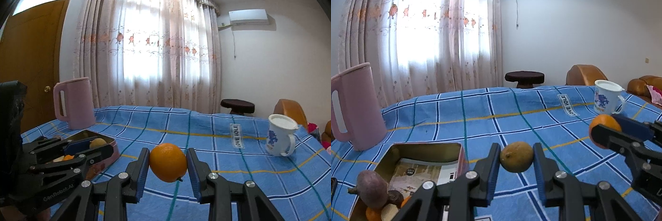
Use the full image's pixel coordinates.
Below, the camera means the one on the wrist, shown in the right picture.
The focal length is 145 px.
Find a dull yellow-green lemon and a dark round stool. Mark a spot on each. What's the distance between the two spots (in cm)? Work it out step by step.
Dull yellow-green lemon: at (516, 157), depth ≈ 10.2 cm
Dark round stool: at (524, 78), depth ≈ 201.6 cm
Difference in the image plane ≈ 50.6 cm
Depth difference = 201.6 - 10.2 = 191.4 cm
Straight-line distance = √(difference in the image plane² + depth difference²) = √(50.6² + 191.4²) = 198.0 cm
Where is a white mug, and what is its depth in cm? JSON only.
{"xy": [607, 98], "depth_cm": 37.8}
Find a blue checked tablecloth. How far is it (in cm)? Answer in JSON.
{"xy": [478, 119], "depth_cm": 37.6}
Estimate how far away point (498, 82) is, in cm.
243.6
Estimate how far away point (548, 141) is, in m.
0.29
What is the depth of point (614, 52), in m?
2.02
